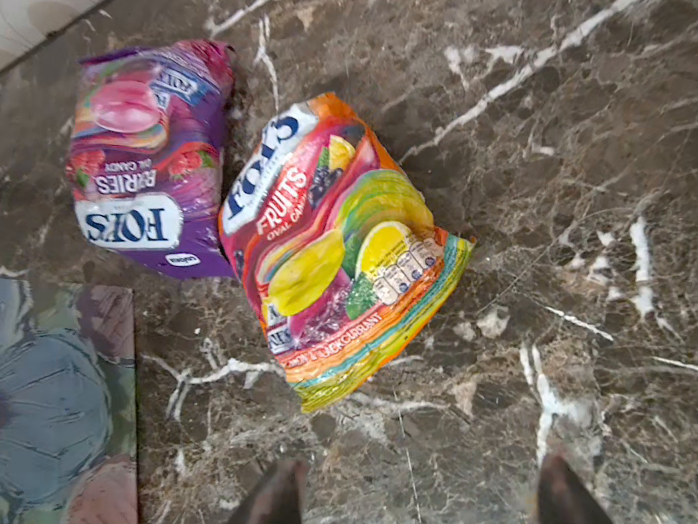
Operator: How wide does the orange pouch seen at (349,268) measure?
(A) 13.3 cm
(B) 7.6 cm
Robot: (A) 13.3 cm
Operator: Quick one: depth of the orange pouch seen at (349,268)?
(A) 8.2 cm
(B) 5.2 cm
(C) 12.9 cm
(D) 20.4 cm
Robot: (D) 20.4 cm
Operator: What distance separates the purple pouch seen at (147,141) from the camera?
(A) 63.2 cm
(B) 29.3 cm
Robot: (B) 29.3 cm
